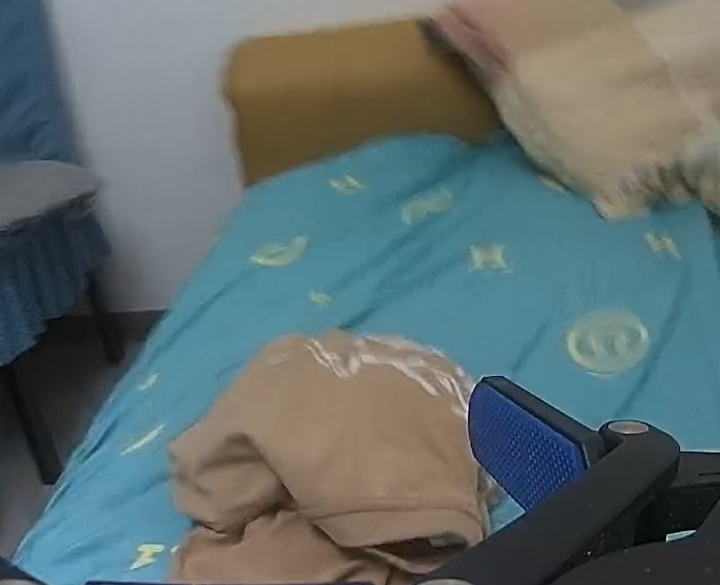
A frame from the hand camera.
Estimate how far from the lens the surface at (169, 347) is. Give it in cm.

Around 69.8 centimetres

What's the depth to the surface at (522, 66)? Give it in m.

Around 0.854 metres

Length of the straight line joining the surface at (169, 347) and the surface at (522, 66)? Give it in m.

Around 0.524 metres

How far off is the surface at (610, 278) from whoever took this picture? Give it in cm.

Around 70.9 centimetres

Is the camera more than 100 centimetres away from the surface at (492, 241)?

No

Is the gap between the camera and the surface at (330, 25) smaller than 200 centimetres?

Yes

